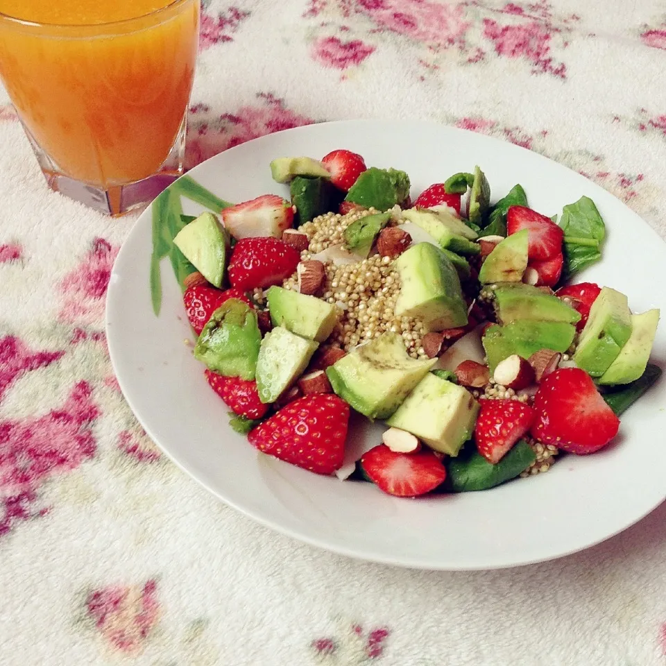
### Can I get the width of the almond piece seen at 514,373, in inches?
~0.5 inches

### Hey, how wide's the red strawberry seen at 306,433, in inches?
~1.1 inches

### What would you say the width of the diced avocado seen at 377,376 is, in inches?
~1.1 inches

